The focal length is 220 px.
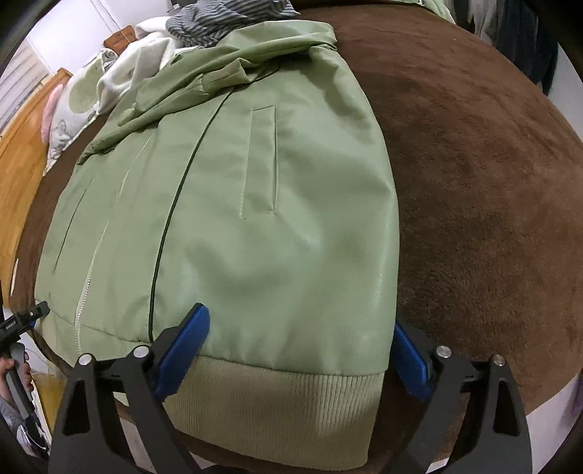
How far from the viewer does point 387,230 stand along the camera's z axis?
98 mm

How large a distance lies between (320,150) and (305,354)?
0.376 feet

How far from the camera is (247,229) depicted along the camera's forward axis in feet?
0.405

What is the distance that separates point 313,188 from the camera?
0.408 feet

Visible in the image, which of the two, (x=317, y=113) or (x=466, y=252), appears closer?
(x=466, y=252)

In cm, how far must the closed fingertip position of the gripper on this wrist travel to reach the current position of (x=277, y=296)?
2.9

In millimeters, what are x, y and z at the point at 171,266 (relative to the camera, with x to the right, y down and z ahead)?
(-75, 14, 126)

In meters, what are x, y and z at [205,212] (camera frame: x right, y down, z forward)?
(-0.055, -0.020, 0.138)

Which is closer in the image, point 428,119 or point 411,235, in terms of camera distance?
point 411,235

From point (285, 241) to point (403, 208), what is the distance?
7.5 cm

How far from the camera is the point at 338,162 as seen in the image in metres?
0.123

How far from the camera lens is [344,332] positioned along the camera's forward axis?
84 millimetres

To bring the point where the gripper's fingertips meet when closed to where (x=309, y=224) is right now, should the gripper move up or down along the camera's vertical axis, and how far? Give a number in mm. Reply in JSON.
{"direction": "up", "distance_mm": 46}

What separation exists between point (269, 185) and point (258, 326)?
0.271ft

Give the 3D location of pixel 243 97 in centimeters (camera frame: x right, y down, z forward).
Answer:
(-5.2, -16.0, 20.4)

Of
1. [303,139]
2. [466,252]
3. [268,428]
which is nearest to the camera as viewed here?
[268,428]

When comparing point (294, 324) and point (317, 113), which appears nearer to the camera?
point (294, 324)

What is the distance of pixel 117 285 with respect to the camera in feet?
0.444

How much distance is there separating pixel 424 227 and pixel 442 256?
21mm

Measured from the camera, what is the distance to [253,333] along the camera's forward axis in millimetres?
98

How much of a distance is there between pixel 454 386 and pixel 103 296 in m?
0.228

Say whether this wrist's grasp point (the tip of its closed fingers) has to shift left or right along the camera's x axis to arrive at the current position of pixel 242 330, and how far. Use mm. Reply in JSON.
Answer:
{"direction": "left", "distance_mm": 24}

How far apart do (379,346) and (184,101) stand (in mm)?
326

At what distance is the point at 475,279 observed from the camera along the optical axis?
9.4 centimetres

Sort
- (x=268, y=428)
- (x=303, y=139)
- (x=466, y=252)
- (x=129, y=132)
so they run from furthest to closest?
(x=129, y=132) > (x=303, y=139) > (x=466, y=252) > (x=268, y=428)

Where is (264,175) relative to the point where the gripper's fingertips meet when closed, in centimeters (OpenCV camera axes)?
(-1.8, -8.0, 1.0)

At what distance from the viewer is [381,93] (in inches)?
6.66
